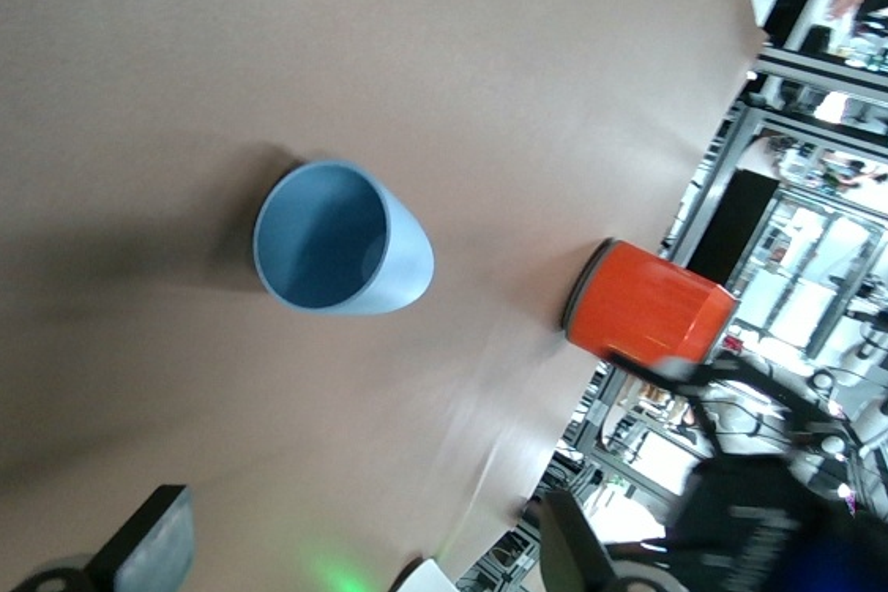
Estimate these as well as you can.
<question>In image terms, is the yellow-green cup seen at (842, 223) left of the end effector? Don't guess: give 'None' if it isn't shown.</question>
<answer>None</answer>
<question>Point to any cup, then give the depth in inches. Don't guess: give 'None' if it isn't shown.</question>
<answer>(324, 240), 14 inches</answer>
